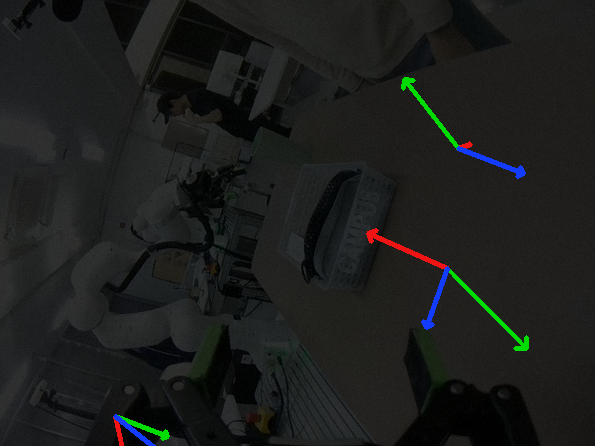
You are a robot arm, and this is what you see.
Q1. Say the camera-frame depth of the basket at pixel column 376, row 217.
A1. 546 mm.

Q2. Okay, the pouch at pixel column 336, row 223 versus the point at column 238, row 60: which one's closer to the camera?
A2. The pouch at pixel column 336, row 223.

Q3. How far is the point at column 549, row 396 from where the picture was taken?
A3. 221 mm.

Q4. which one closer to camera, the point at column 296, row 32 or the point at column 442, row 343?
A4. The point at column 442, row 343.

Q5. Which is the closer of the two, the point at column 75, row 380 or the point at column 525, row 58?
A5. The point at column 525, row 58.

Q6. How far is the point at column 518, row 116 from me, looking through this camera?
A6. 330 mm.

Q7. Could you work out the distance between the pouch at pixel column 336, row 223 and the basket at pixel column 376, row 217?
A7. 71 mm.

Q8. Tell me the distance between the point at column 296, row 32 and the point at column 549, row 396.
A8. 734 mm.

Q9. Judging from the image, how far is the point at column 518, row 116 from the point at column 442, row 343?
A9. 294 mm.

